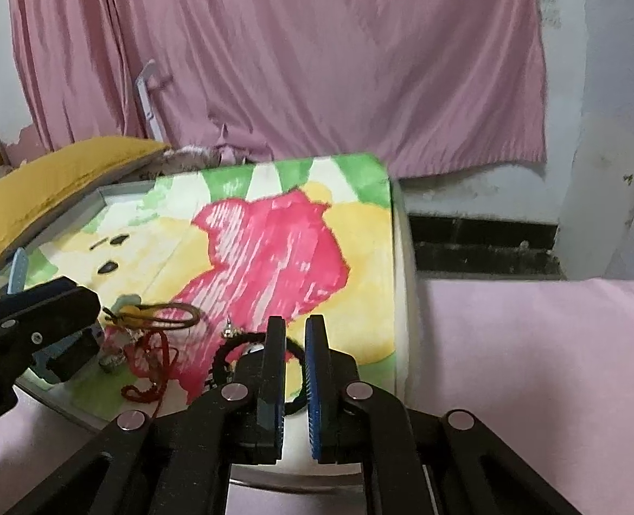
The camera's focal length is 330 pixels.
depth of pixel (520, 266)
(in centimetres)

126.8 centimetres.

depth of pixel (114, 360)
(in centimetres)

17.9 centimetres.

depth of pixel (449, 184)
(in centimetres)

123.5 centimetres.

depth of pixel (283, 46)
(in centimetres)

99.2 centimetres.

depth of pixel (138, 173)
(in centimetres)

76.8 centimetres.

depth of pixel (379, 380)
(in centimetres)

15.9 centimetres.

